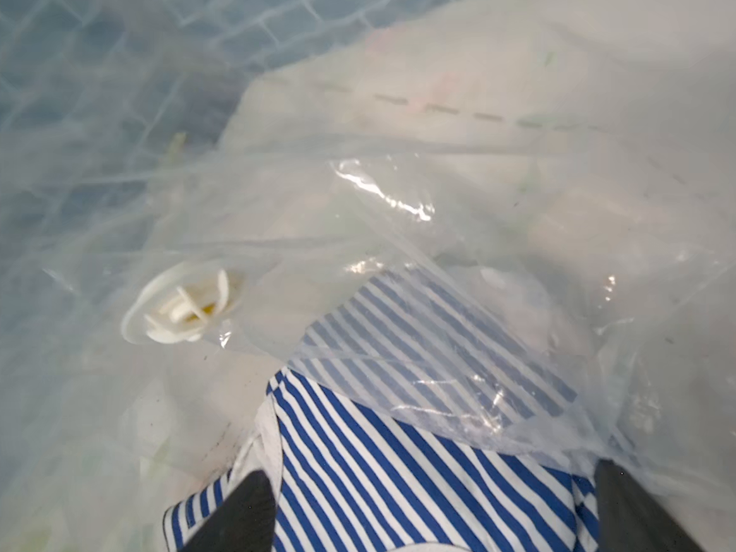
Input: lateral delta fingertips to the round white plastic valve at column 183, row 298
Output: Maybe 26.1 centimeters left.
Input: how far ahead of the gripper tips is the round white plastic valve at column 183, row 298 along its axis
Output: 30.8 centimeters more.
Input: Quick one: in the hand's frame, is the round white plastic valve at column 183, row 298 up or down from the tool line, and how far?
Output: It's 16.4 centimeters down in the gripper's frame.
